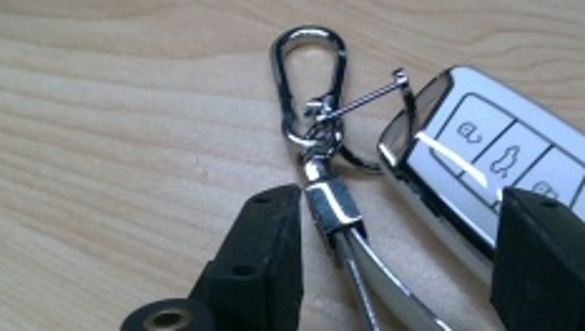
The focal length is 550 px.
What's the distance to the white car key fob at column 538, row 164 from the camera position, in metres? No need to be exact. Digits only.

0.11

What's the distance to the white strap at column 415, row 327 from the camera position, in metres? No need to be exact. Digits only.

0.11

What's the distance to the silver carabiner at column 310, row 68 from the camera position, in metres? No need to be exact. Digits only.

0.16

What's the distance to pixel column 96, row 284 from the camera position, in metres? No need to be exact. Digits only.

0.13

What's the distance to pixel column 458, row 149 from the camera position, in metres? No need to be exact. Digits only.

0.12

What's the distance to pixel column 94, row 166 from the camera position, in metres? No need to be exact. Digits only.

0.15

